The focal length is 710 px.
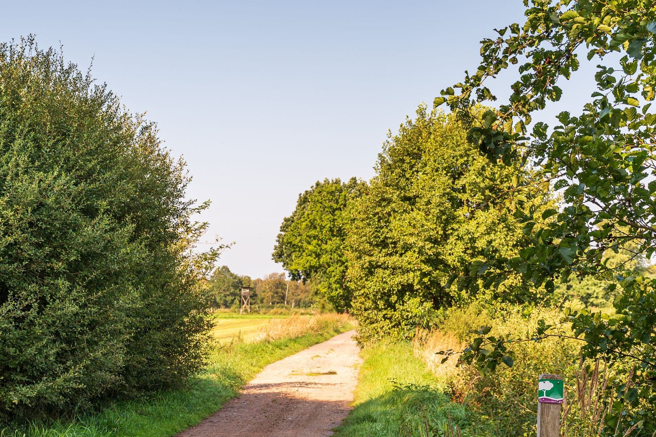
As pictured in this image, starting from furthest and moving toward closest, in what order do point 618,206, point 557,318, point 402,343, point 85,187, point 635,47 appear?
point 402,343 → point 557,318 → point 85,187 → point 618,206 → point 635,47

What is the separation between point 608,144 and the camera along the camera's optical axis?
4266 mm

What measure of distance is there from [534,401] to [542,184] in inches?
104

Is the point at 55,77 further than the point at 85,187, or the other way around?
the point at 55,77

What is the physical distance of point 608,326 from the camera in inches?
184

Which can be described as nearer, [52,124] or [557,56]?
[557,56]

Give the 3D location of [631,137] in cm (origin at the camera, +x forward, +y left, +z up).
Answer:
(539, -213, 56)

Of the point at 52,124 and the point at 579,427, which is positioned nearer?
the point at 579,427

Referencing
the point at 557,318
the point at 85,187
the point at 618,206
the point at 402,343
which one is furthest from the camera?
the point at 402,343

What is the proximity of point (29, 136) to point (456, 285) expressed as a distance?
9750mm

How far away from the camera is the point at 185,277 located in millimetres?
17110

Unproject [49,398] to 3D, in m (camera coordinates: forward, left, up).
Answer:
(10.45, 4.34, -2.80)

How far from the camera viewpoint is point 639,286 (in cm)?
472

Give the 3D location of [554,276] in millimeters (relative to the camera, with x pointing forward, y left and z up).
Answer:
(4652, -1419, -376)

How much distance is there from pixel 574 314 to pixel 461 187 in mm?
19938

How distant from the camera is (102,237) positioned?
12130 millimetres

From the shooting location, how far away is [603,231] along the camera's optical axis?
443cm

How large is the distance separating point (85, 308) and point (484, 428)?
23.6 ft

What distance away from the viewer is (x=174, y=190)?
17.3 metres

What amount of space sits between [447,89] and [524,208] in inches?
57.8

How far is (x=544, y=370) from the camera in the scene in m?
10.5

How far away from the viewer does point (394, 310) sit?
26287 millimetres

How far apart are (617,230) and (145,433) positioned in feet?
32.7
